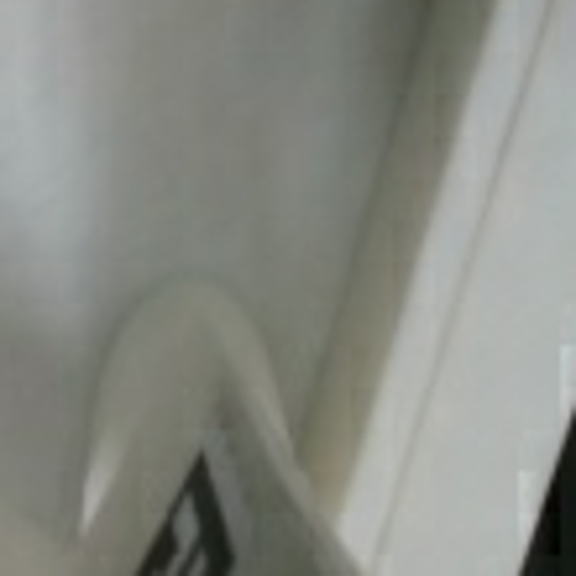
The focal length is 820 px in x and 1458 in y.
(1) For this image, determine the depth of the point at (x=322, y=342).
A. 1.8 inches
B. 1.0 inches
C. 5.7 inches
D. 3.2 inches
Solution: C
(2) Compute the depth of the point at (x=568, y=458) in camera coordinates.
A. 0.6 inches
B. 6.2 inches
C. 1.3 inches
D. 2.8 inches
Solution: B
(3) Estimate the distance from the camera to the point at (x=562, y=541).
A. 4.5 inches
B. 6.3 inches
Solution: B
